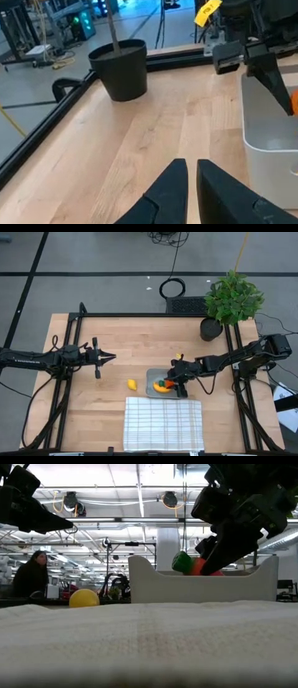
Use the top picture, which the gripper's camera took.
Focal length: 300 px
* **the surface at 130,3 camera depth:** 4.93 m
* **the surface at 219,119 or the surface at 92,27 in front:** the surface at 219,119
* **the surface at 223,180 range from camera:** 0.08 m
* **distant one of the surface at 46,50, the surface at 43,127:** the surface at 46,50
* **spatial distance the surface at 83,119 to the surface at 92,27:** 4.53 m
